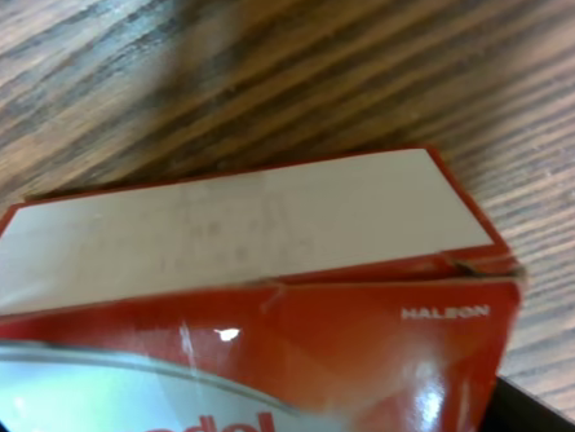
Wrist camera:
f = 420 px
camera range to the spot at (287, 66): 6 centimetres
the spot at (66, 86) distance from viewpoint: 6 centimetres
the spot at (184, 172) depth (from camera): 7 centimetres
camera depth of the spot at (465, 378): 6 centimetres
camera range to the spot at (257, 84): 6 centimetres
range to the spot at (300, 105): 6 centimetres
